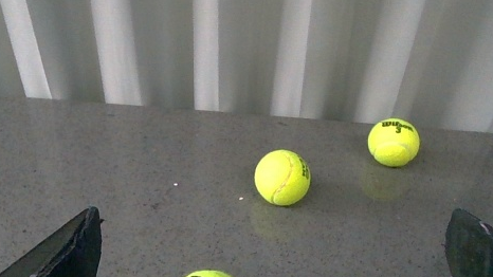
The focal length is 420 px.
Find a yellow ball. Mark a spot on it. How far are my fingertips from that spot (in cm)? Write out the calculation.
Where the fingertips would meet: pixel (268, 226), depth ≈ 10.2 cm
Yellow ball: pixel (393, 139), depth ≈ 58.0 cm
Ahead = object depth - fingertip depth = 58.0 - 10.2 = 47.8 cm
Right of the fingertips ≈ 21.4 cm
Down from the fingertips ≈ -1.9 cm
Distance = √(ahead² + right² + down²) = √(47.8² + 21.4² + (-1.9)²) = 52.4 cm
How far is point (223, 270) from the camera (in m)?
0.43
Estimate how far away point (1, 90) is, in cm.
76.1
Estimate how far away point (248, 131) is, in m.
0.67
